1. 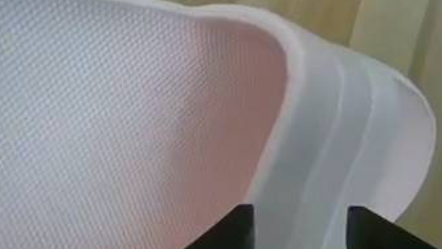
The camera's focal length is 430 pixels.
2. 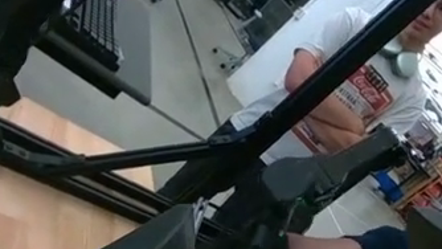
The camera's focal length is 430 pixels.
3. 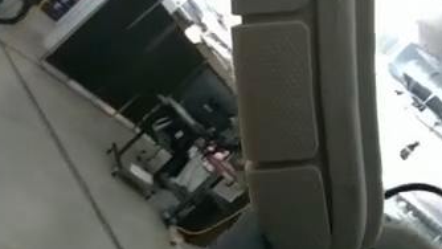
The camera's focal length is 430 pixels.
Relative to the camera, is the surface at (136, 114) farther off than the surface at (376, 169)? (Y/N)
Y.
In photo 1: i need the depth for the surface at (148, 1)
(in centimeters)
14.1 centimetres.
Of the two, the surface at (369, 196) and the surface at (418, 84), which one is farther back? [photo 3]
The surface at (418, 84).
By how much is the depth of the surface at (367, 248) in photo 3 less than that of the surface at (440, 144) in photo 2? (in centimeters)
471.0 centimetres.
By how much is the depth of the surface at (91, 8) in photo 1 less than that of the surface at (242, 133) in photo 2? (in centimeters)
59.4 centimetres.
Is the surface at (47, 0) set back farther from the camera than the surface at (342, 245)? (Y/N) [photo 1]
N.
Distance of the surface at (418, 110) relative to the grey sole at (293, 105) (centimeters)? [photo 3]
447.8 centimetres.
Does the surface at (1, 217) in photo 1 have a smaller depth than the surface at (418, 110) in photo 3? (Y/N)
Y.
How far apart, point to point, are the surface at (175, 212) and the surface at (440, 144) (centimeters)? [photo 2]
535.7 centimetres.
